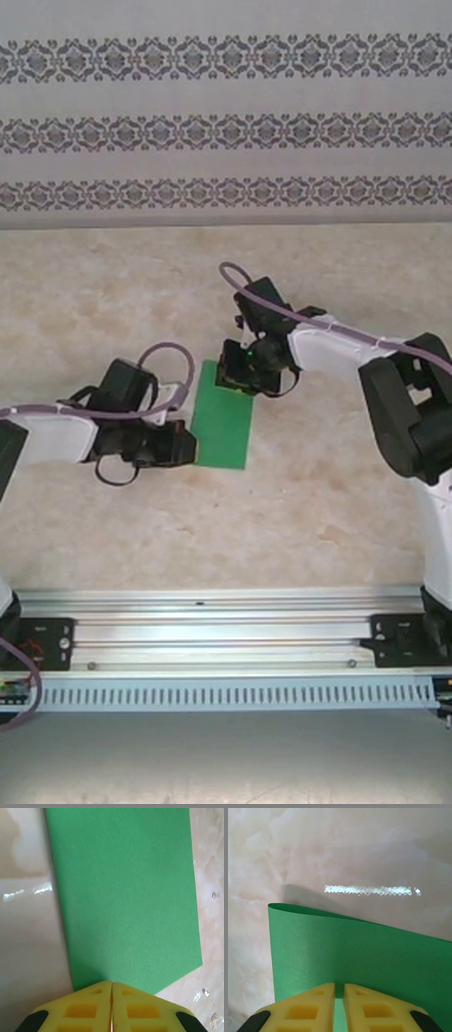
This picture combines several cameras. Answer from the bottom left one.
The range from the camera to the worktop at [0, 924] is 0.06 m.
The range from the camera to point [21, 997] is 0.07 m.
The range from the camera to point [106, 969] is 0.09 m.
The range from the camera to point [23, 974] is 0.07 m.
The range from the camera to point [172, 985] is 0.13 m.
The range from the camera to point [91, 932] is 0.09 m.
